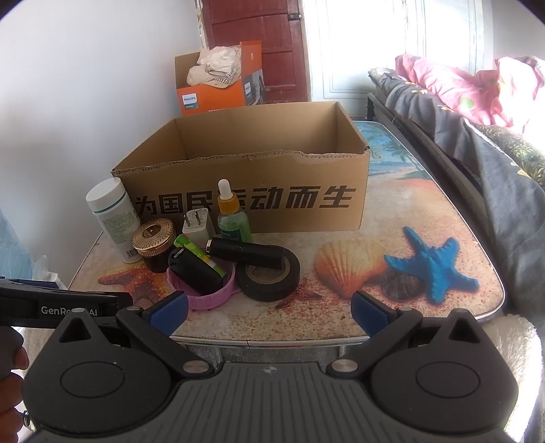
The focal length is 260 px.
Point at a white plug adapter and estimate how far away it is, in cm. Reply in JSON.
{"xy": [196, 227], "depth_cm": 32.4}
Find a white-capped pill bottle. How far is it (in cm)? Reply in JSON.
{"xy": [112, 218], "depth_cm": 29.2}
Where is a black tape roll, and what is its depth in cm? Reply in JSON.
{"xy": [269, 275], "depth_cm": 30.2}
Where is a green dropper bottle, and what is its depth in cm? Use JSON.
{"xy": [231, 218], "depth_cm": 30.3}
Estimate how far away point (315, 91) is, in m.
1.85
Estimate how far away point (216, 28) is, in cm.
152.7
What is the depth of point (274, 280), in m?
0.29
